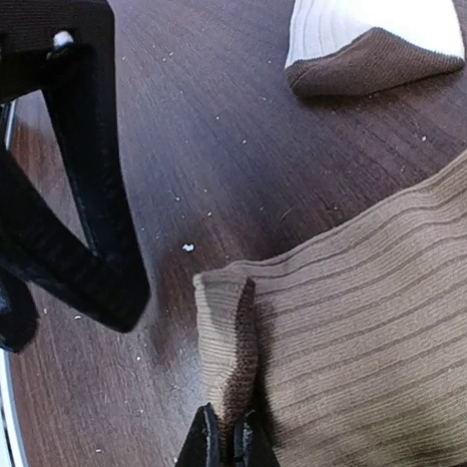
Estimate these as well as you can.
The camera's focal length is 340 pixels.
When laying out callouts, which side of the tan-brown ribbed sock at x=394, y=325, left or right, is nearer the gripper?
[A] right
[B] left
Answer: [B]
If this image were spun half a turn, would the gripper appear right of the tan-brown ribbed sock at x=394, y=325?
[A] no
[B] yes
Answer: [B]
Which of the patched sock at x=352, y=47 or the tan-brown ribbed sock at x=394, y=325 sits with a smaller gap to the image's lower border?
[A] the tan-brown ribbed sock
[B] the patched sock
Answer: [A]
